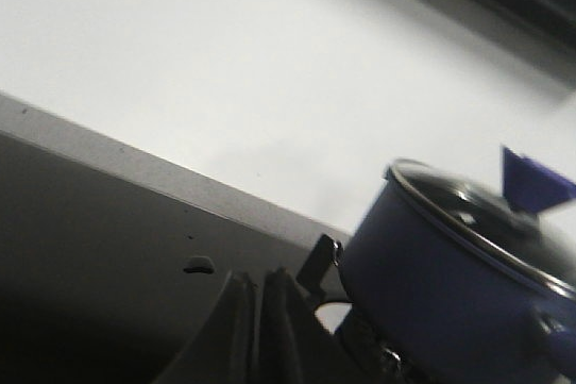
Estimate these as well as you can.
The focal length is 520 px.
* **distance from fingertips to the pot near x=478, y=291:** 21.6 cm.
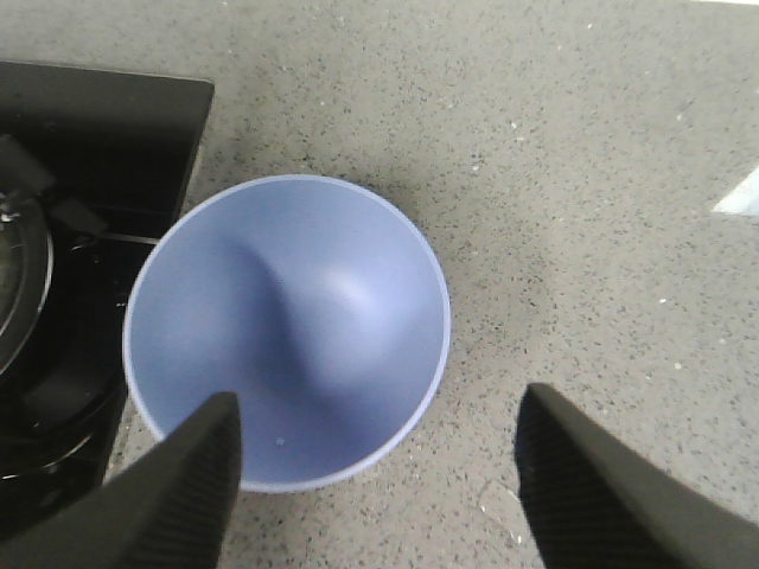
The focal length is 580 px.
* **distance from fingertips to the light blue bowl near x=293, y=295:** 22.5 cm.
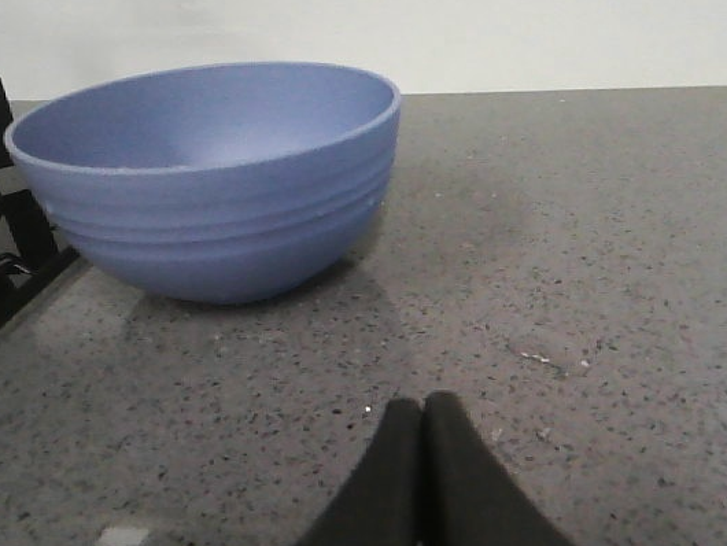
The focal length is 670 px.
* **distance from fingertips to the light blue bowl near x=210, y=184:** 12.9 cm.
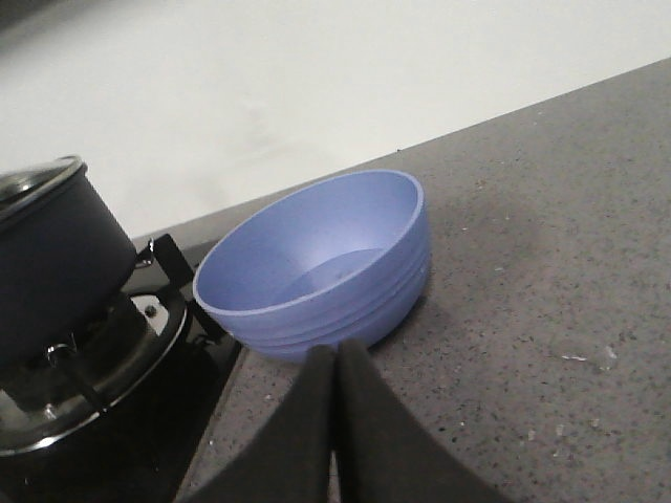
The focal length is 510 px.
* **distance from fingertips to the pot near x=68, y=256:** 28.8 cm.
